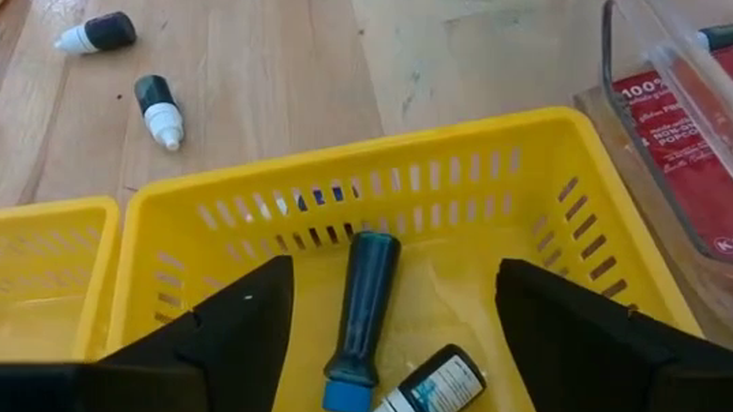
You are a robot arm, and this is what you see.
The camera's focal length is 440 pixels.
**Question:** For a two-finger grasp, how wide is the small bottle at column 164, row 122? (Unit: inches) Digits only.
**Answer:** 0.7

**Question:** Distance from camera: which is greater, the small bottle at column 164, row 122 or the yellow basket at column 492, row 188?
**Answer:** small bottle

